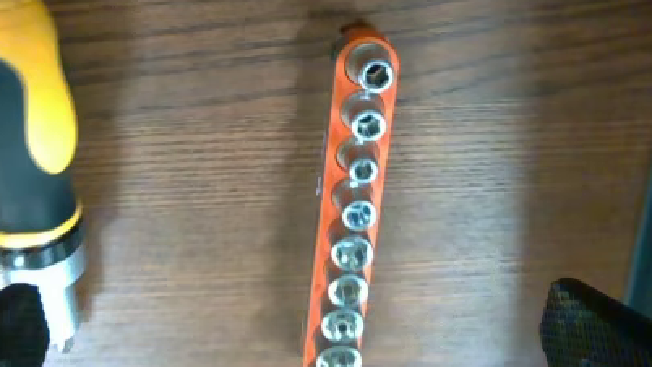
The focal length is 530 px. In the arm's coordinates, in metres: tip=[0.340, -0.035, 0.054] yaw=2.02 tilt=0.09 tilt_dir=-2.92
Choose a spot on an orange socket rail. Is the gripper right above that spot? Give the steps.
Orange socket rail: pixel (356, 153)
Where the gripper would land: (291, 160)
Offset right in the image ≈ 0.016 m
Offset up in the image ≈ 0.010 m
Image right, in the arm's axes = (cos(yaw), sin(yaw)) = (cos(2.02), sin(2.02)) = (-0.434, 0.901)
Image up, in the arm's axes = (-sin(yaw), cos(yaw)) = (-0.901, -0.434)
Move = offset right × image right + offset up × image up = 0.016 × (-0.434, 0.901) + 0.010 × (-0.901, -0.434) = (-0.016, 0.010) m
Goal = tip + move = (0.340, -0.035) + (-0.016, 0.010) = (0.324, -0.025) m
Length of the move = √((-0.016)² + 0.010²) = 0.019 m
Lined up (within 0.02 m)? 0.019 < 0.02, so yes
